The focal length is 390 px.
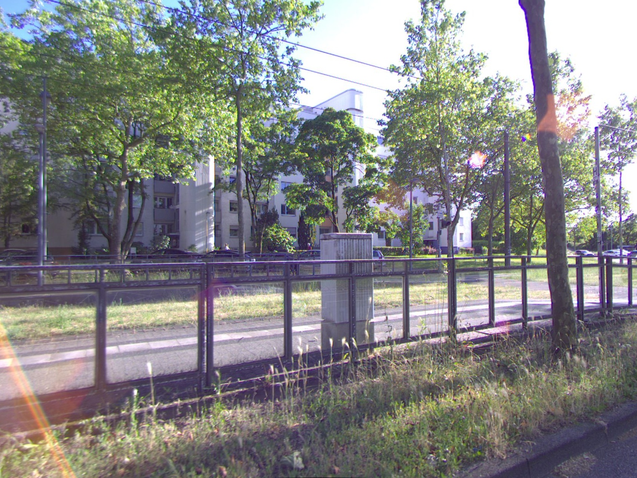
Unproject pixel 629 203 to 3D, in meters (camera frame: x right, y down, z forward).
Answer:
(34.92, -3.81, 43.71)

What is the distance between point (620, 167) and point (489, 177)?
389 inches

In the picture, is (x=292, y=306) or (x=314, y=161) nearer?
(x=292, y=306)

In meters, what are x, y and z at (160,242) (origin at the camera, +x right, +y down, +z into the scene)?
(-14.60, 0.29, 36.36)

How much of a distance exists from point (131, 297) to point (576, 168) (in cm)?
3526

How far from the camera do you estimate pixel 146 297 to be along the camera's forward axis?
420 inches

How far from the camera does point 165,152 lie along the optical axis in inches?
886

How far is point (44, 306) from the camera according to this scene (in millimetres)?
9062

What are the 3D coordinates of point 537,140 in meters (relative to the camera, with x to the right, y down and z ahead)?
(2.52, -1.09, 4.50)

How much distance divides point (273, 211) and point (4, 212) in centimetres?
2502

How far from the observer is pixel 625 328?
18.6ft

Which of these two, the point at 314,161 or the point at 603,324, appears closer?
the point at 603,324

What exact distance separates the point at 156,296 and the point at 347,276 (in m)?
8.59

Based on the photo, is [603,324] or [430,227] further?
[430,227]

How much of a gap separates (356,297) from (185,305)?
5.97m

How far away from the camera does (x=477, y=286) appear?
12.6 meters

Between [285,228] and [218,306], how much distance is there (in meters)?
35.7

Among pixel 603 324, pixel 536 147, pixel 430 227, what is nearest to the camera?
pixel 536 147

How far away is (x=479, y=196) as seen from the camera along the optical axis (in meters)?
40.2

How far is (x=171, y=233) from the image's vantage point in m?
41.4

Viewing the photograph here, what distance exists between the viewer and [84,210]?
32.3 m

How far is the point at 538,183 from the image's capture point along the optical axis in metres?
4.50

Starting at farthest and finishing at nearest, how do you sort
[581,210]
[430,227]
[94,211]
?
[430,227], [581,210], [94,211]
